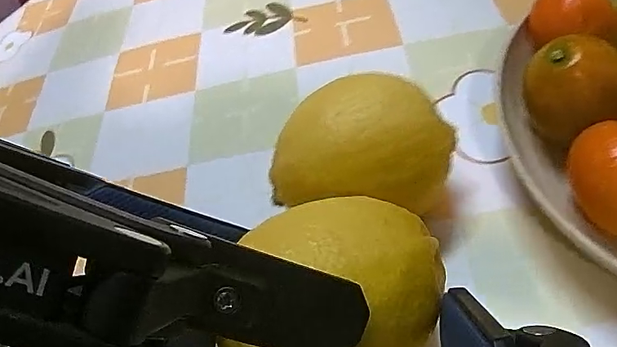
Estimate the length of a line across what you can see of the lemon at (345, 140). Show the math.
True size ≈ 6.1 cm
Edges: (279, 136), (454, 147)
Apparent size = sqrt((454 - 279)^2 + (147 - 136)^2) = 175 px
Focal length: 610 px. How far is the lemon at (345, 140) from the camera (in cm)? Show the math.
Depth = focal length * true size / apparent size = 610 * 6.1 / 175 = 21.3 cm
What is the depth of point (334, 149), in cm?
19.9
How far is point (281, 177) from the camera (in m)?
0.211
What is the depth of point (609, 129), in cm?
19.2
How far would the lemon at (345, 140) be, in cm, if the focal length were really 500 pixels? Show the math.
Depth = focal length * true size / apparent size = 500 * 6.1 / 175 = 17.4 cm
